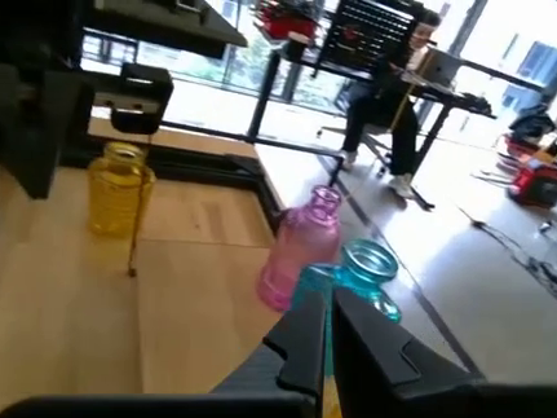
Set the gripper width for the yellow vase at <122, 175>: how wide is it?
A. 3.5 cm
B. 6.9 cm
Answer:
B
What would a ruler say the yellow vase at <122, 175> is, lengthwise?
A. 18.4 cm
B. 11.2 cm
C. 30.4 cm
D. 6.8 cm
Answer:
B
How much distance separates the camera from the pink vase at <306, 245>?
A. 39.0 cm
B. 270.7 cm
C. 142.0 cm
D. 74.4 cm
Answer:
A
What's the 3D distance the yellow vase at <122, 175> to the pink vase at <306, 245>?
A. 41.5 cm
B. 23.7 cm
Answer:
B
